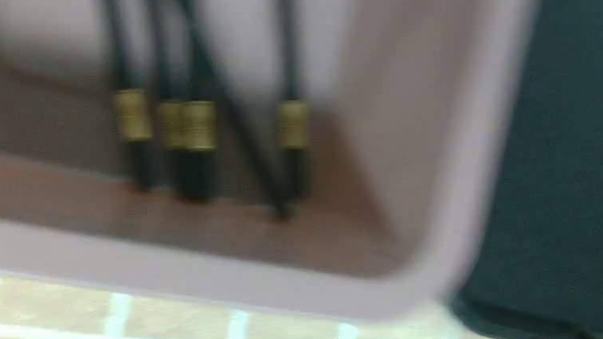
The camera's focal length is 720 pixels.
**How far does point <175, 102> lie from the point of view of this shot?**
28.6 centimetres.

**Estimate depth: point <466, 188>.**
22.3 centimetres.

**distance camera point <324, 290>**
21.0 centimetres.

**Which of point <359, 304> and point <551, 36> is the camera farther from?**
Point <551, 36>.

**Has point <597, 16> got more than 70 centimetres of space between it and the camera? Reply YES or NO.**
NO.

